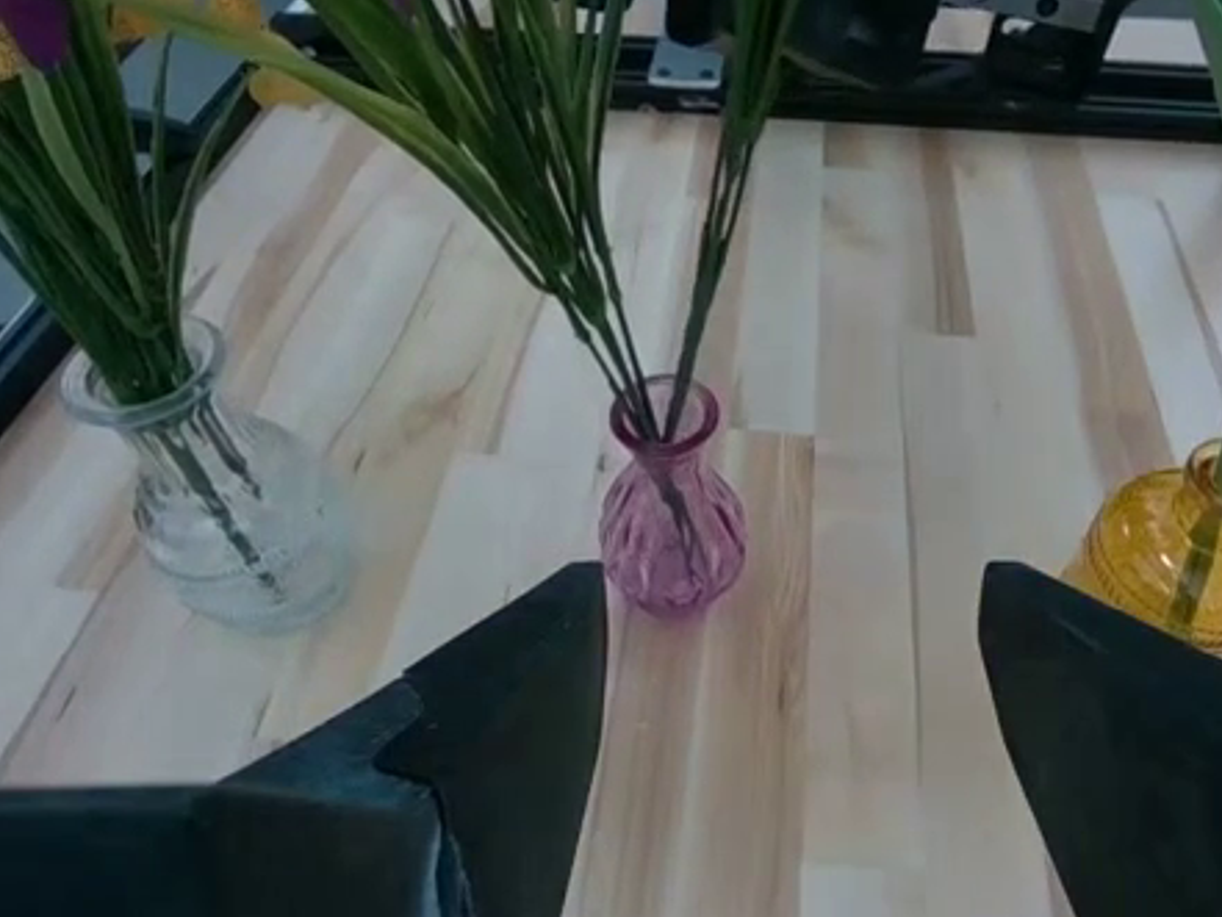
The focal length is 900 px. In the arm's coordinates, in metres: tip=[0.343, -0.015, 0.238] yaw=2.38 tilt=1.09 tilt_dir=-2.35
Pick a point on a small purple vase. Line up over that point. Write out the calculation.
Small purple vase: at (677, 516)
Where the gripper would land: below the picture
Offset right in the picture: about -0.020 m
Offset up in the picture: about 0.153 m
Picture right, in the arm's axes = (cos(yaw), sin(yaw)) = (cos(2.38), sin(2.38)) = (-0.724, 0.690)
Picture up, in the arm's axes = (-sin(yaw), cos(yaw)) = (-0.690, -0.724)
Move = offset right * picture right + offset up * picture up = -0.020 * (-0.724, 0.690) + 0.153 * (-0.690, -0.724) = (-0.091, -0.125) m
Target = tip + move = (0.343, -0.015) + (-0.091, -0.125) = (0.252, -0.140) m
Distance to move = sqrt((-0.091)^2 + (-0.125)^2) = 0.155 m
Lined up to begin with (within 0.02 m)? 0.155 >= 0.02, so no
